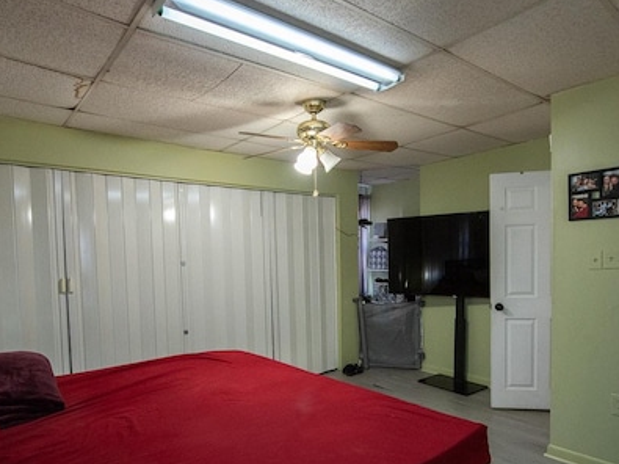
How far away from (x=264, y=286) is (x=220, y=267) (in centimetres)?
52

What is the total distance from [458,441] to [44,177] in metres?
3.22

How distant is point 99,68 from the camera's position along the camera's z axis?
7.11 ft

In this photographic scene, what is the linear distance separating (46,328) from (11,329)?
202mm

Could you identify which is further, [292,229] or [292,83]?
[292,229]

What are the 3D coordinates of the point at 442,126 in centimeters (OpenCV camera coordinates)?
(105, -82, 312)

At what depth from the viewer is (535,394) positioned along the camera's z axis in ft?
10.5

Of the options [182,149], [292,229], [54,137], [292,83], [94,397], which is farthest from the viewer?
[292,229]

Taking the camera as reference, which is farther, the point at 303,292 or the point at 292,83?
the point at 303,292

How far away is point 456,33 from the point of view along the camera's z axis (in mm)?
1835

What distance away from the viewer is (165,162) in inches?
138

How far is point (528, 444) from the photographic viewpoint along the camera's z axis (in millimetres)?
2620

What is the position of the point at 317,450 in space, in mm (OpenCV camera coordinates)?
(30, 789, 1349)

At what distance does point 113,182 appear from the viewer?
10.8 feet

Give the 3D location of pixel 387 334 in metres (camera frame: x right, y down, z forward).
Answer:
(0.95, 1.25, 4.60)

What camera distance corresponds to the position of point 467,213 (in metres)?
3.85

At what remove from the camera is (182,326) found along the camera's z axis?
354 cm

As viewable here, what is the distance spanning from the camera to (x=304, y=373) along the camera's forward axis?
2247 millimetres

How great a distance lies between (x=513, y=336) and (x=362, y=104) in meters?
2.33

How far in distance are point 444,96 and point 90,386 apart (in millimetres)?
2712

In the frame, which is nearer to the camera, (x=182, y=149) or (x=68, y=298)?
(x=68, y=298)

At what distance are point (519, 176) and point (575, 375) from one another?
1.68 m

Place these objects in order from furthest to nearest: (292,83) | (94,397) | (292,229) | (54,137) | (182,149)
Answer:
(292,229) → (182,149) → (54,137) → (292,83) → (94,397)
